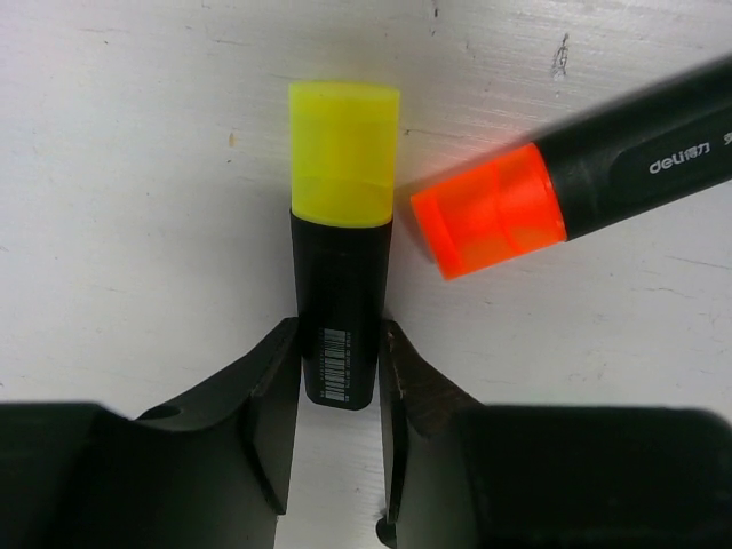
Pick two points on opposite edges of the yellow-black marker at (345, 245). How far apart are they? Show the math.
True span: about 2.7 cm
Edges: (293, 245), (389, 245)
Apparent span = 389 - 293 = 96 px
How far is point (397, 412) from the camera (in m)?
0.081
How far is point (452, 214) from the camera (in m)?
0.117
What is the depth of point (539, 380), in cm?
15.6
